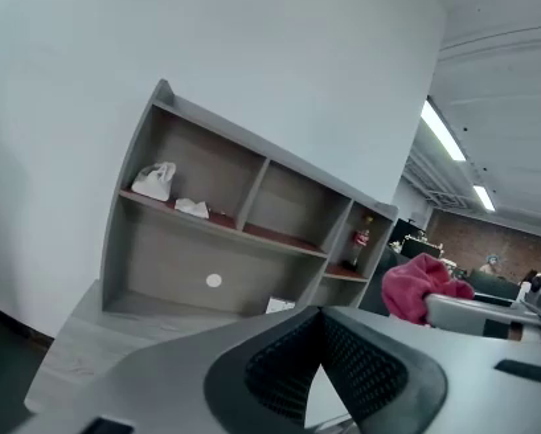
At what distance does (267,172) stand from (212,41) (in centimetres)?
45.2

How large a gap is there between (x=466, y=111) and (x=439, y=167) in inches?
72.58

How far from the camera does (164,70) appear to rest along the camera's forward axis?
49.0 centimetres

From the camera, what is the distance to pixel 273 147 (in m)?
0.622

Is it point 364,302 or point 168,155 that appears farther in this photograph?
point 364,302

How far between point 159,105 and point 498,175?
4508mm

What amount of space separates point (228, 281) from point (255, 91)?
62.7 centimetres

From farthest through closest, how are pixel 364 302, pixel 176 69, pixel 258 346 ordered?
pixel 364 302, pixel 176 69, pixel 258 346

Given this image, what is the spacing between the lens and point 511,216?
2.658 metres

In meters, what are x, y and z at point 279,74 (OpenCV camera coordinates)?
(0.008, -0.465, 0.574)

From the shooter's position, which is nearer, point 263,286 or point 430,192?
point 263,286

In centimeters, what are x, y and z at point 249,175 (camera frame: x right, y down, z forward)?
(-6.8, -12.9, 62.5)

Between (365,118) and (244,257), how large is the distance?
0.721 meters

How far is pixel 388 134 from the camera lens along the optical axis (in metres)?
0.748

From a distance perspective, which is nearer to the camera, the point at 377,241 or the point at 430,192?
the point at 377,241

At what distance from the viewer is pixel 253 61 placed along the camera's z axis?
54.4cm

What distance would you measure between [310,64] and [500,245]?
6204 mm

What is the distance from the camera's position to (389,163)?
78.7 centimetres

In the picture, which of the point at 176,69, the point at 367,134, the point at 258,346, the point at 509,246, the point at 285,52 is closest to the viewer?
the point at 258,346

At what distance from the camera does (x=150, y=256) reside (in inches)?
23.79

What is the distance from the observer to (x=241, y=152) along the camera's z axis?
61.1cm

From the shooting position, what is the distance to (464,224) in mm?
3834

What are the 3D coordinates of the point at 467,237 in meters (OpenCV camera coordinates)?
(5.239, 0.656, 3.704)
